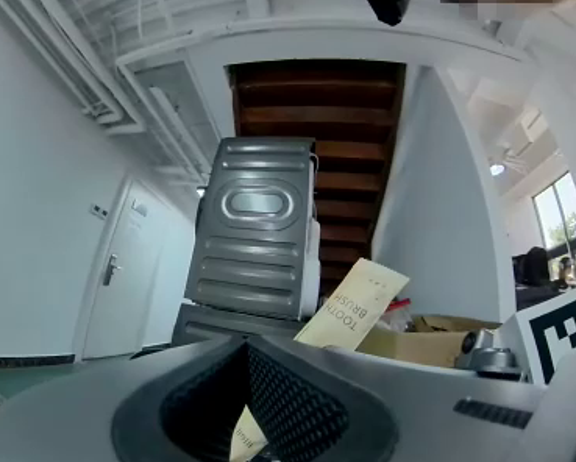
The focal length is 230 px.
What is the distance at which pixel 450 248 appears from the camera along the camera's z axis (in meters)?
1.227

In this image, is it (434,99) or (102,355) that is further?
(102,355)

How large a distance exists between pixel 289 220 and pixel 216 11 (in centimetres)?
149.5

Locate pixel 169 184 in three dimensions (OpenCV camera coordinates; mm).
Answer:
(-1659, -657, 3005)

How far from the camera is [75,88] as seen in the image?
1.220m

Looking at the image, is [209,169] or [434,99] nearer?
[434,99]

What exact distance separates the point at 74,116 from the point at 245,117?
4.953 feet

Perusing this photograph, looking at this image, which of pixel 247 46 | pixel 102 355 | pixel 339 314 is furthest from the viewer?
pixel 102 355

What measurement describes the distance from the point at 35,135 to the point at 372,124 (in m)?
2.556

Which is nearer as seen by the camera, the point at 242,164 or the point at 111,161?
the point at 242,164

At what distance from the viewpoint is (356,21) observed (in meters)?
1.069

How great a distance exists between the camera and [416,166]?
1.693 meters

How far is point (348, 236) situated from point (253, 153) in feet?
4.999

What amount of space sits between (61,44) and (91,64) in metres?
0.265

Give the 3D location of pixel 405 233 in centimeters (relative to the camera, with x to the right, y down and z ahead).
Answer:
(94.6, 2.2, 186.7)

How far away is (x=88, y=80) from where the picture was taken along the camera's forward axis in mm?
1188

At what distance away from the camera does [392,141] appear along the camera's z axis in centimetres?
175.3

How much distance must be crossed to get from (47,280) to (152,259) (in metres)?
1.470

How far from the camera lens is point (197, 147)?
216.7 centimetres

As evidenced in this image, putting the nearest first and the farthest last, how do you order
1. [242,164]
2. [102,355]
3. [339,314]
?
[339,314] < [242,164] < [102,355]

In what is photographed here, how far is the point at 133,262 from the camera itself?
93.76 inches

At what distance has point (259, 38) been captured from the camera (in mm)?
1184

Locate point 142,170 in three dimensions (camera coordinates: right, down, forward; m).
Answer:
(-1.706, -0.724, 2.407)
